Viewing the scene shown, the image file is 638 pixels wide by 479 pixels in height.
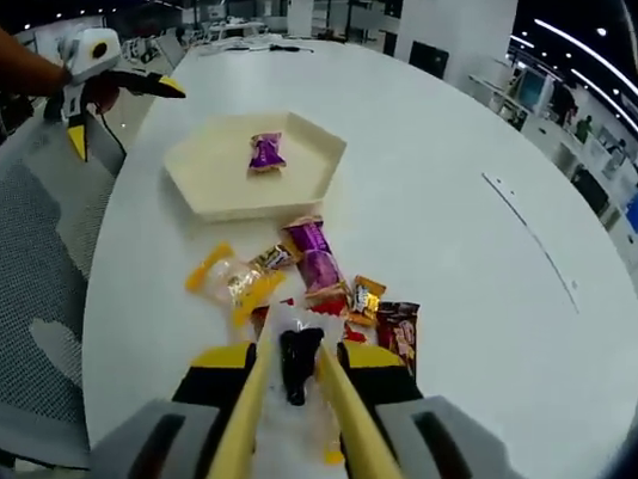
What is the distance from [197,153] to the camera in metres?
0.287

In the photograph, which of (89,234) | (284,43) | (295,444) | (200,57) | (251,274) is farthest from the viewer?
(284,43)

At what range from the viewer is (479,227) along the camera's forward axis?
0.918 feet

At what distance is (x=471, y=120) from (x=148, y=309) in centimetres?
82.9

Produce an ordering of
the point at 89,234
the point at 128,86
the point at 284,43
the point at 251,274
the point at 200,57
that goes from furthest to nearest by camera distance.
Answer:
the point at 284,43 → the point at 200,57 → the point at 128,86 → the point at 89,234 → the point at 251,274

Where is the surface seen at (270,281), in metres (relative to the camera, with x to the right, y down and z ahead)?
(-0.035, 0.031, 0.180)

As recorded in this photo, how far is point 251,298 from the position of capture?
16.9 cm

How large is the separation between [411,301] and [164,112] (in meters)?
0.548

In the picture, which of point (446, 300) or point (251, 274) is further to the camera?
point (446, 300)

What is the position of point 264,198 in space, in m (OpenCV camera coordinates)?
(-0.056, -0.042, 0.255)

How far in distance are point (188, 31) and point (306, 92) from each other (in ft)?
20.763

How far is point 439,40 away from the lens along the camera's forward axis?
6.239ft

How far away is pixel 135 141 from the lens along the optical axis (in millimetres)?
326

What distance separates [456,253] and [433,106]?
0.529m

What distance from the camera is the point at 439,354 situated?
175 millimetres

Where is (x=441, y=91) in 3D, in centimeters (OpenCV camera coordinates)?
(47.8, -55.5, 75.4)

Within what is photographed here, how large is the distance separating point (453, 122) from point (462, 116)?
117 mm

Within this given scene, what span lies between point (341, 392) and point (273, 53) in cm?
117.2

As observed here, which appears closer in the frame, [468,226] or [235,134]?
[468,226]

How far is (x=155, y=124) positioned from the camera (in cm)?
36.5

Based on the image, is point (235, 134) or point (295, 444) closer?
point (295, 444)

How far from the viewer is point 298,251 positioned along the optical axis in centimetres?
21.4

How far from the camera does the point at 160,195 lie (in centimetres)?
25.1
